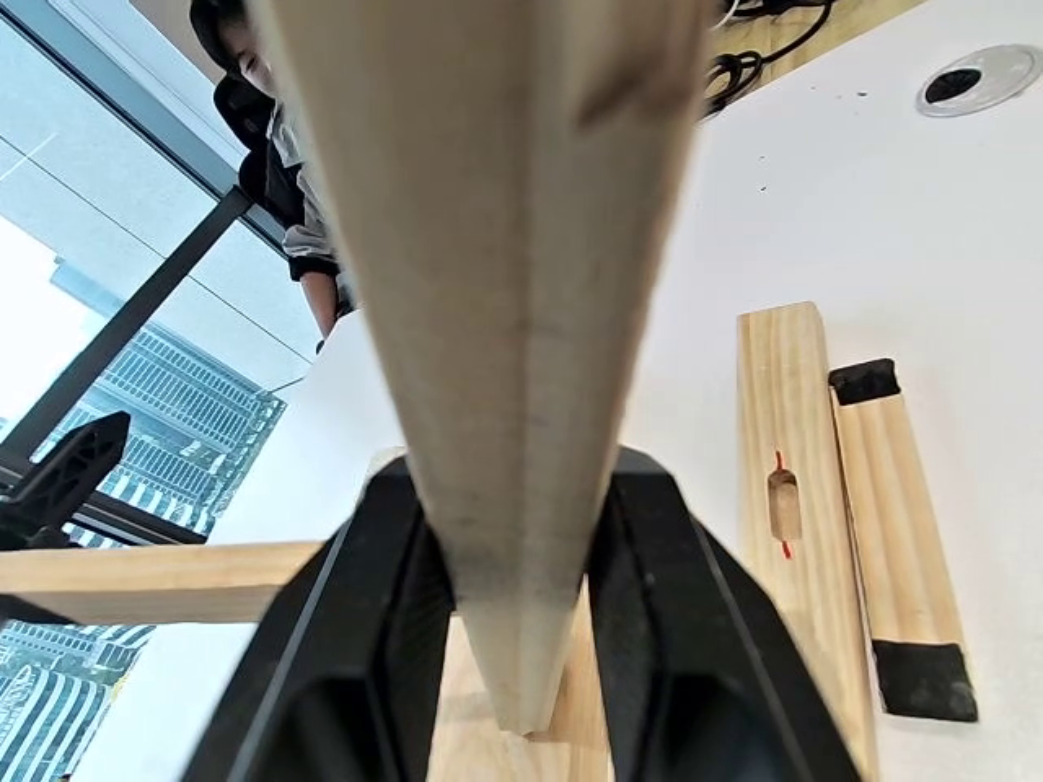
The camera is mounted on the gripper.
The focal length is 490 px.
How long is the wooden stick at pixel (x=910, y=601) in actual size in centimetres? 13.0 cm
